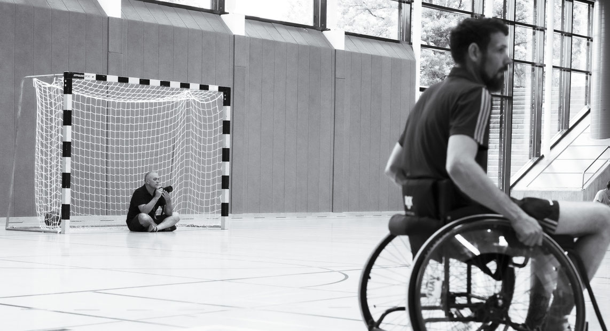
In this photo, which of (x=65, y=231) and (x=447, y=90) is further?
(x=65, y=231)

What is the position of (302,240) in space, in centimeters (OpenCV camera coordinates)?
(-4, 95, 1031)

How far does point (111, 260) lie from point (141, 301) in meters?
2.70

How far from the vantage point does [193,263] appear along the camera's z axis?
720 centimetres

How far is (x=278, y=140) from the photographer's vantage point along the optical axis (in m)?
16.8

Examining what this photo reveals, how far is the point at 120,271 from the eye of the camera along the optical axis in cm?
646

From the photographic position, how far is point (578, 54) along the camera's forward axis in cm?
2462

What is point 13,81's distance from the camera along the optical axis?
42.9 feet

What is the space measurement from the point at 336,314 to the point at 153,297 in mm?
1215

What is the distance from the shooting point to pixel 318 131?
57.5 ft

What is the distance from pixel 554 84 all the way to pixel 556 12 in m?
2.11

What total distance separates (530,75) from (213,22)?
10.8 metres

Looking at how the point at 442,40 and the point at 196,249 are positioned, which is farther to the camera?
the point at 442,40

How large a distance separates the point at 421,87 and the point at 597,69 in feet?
17.7

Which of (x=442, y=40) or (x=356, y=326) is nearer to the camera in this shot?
(x=356, y=326)

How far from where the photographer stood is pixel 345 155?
18125 millimetres

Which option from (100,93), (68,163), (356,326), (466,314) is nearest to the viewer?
(466,314)

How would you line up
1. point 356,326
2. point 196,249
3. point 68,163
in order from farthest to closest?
point 68,163 → point 196,249 → point 356,326

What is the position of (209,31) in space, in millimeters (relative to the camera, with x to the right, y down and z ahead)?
(-1825, -2552, 15602)

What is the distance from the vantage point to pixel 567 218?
301 centimetres

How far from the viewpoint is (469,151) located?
2848 mm

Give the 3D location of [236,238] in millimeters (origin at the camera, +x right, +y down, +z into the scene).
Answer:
(-874, 931, 10430)

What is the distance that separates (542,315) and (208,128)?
1296 cm
